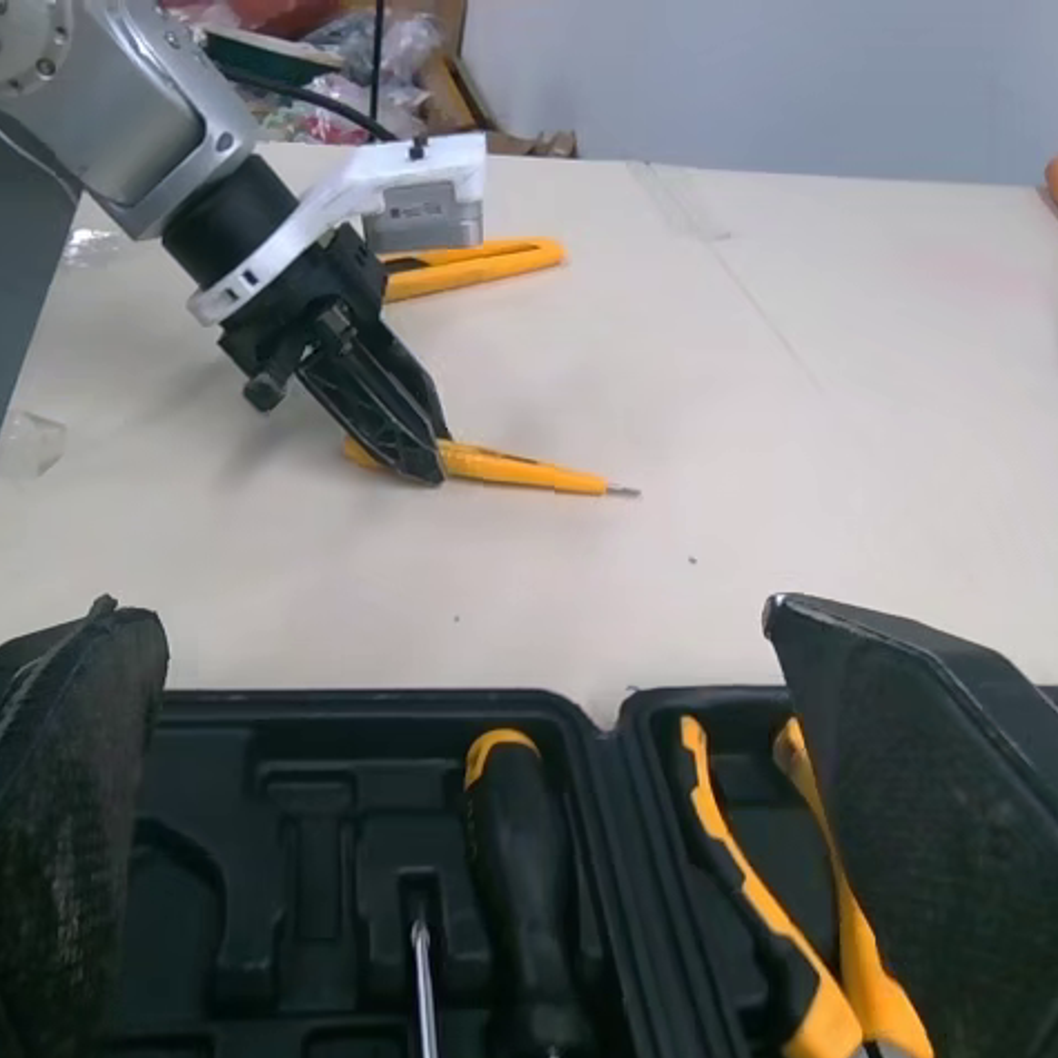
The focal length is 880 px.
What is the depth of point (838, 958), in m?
0.213
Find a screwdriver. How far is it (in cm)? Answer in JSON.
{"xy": [517, 836], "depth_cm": 22.5}
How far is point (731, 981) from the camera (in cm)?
20.5
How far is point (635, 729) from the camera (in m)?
0.251
